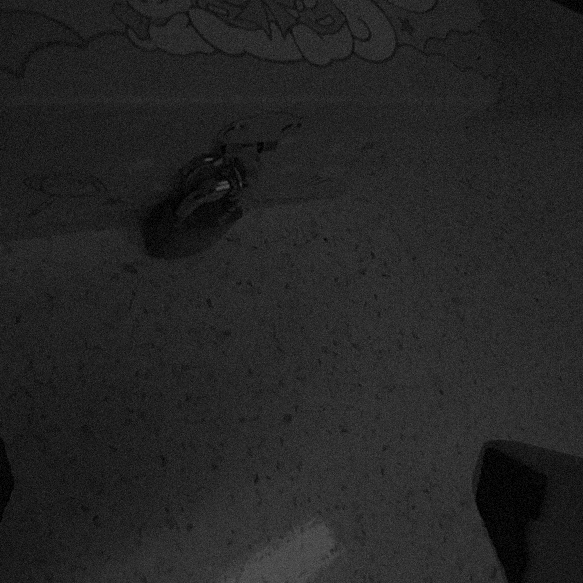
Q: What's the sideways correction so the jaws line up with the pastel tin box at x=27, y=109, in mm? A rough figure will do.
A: Left 35 millimeters
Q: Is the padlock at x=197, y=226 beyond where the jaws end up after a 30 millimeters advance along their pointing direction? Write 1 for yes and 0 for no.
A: 1
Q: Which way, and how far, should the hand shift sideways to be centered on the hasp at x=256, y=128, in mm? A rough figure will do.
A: Right 4 millimeters
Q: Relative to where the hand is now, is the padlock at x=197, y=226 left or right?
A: Left
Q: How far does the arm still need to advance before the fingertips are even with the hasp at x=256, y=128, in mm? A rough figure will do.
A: 45 millimeters
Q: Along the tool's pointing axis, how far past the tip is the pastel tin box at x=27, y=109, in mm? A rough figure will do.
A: 14 millimeters
